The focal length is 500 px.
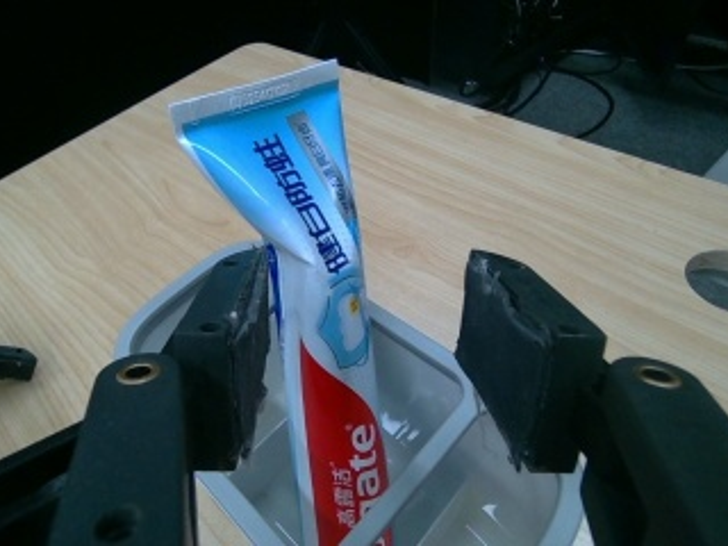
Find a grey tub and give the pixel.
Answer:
[187,299]

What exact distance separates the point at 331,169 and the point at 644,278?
0.802 feet

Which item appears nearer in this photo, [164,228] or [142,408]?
[142,408]

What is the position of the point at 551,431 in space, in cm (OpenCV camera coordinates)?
(2.9, 2.4, 7.8)

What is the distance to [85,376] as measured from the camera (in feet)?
0.971

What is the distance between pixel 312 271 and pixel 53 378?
25.4 centimetres

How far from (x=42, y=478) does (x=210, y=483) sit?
0.079 metres

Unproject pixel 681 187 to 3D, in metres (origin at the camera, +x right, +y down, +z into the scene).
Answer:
(0.219, -0.059, 0.358)

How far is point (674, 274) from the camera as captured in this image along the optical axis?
0.309 m

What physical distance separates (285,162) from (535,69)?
5.850ft

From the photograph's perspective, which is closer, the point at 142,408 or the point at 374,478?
the point at 142,408

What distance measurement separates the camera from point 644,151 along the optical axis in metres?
1.395

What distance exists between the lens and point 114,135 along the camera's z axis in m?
0.485

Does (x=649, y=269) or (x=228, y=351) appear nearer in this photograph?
(x=228, y=351)

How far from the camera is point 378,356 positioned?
17.5 centimetres

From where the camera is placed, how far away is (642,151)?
4.581 feet

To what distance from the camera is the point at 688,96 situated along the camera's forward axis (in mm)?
1543

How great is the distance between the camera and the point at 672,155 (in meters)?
1.375
